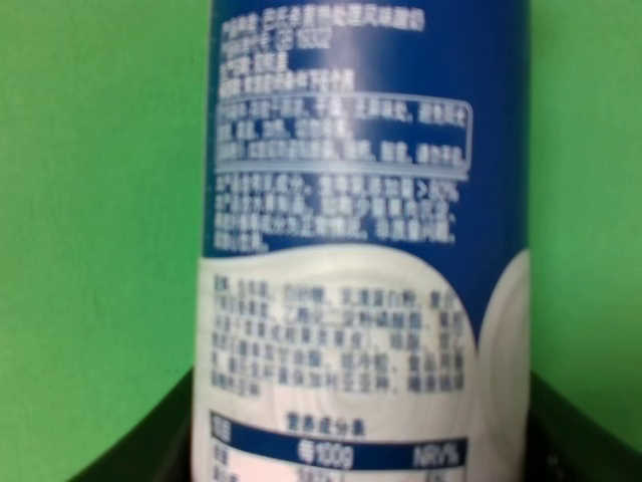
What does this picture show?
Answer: A blurry close-up shows a blue and white container with Chinese text on its label, set against a green background, with dark shapes at the lower edges.
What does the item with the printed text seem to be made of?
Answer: Probably plastic
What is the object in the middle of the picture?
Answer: It is a bottle-like yogurt container with a printed label.
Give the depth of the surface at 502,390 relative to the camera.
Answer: 3.1 inches
